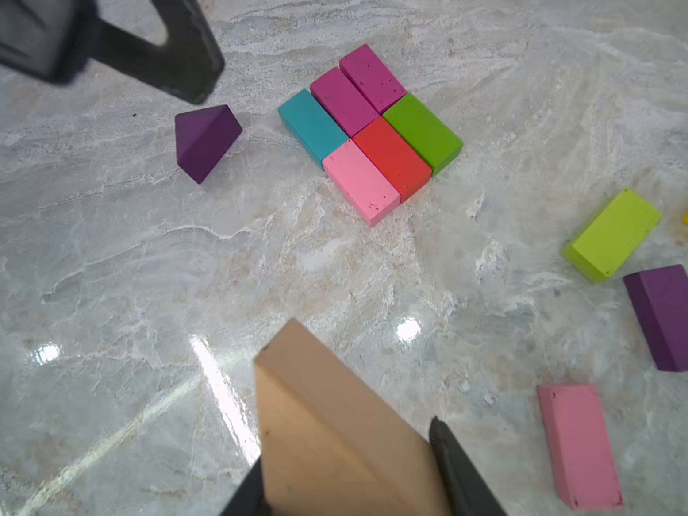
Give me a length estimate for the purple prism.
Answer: about 5.5 centimeters
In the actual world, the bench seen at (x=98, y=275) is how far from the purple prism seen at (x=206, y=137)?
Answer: about 13.1 centimeters
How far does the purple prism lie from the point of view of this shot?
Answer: about 23.0 centimeters
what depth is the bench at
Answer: about 23.2 centimeters
